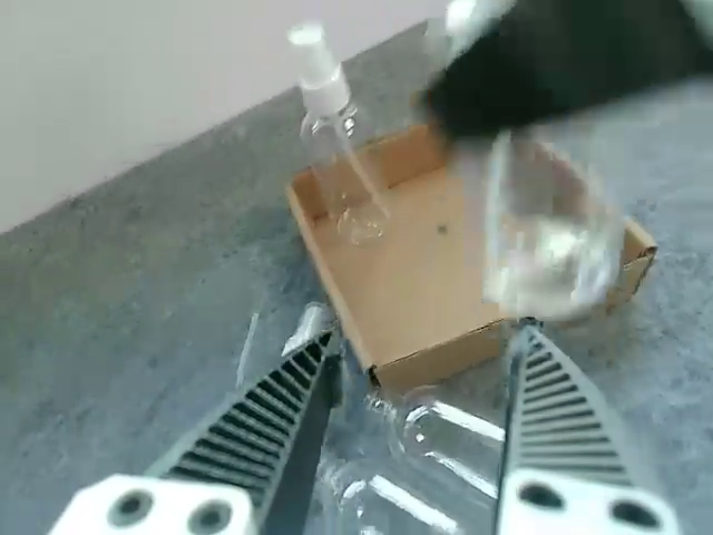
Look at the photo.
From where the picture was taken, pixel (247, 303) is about 319mm away.
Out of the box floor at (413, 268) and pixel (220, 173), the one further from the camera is pixel (220, 173).
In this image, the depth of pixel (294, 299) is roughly 313mm.
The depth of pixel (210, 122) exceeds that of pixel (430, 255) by 139mm.
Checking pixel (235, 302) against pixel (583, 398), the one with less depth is pixel (583, 398).
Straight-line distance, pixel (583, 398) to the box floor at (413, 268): 214mm.
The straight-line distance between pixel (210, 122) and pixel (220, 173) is 71mm.
